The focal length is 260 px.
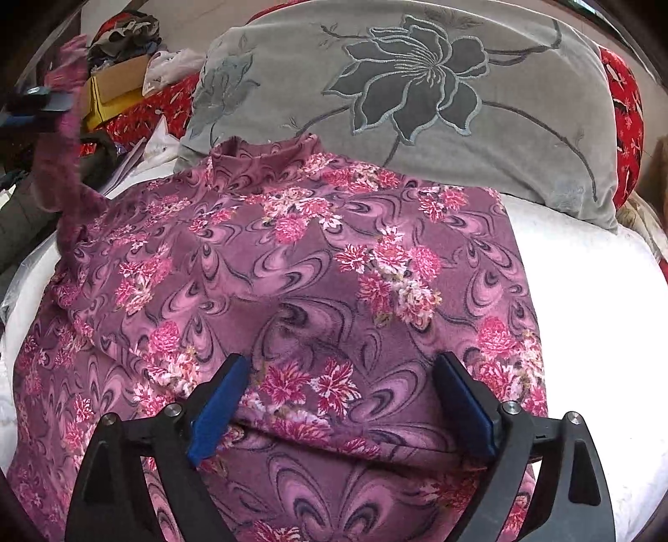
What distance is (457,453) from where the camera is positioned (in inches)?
3.12

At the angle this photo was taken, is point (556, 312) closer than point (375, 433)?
No

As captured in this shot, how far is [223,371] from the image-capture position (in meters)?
0.093

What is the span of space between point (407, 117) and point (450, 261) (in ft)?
0.575

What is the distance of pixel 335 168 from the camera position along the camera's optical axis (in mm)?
193

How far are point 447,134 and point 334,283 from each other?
0.205 metres

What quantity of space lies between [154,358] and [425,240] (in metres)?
0.168

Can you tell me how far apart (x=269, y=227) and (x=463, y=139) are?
0.688 ft

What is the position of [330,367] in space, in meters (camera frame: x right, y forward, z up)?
(-0.003, 0.107, -0.035)

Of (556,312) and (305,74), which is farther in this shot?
(305,74)

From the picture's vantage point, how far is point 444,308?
0.383 feet

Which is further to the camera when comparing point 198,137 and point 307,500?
point 198,137

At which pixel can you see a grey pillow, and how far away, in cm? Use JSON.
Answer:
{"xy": [418, 104], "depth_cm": 20.3}

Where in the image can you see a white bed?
(585, 292)

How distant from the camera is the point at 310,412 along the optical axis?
0.098 meters

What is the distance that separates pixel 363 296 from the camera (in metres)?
0.123

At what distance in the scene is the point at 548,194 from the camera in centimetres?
20.1

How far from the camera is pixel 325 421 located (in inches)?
3.75

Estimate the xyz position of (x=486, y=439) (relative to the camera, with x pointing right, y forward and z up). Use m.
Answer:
(0.047, 0.061, -0.049)
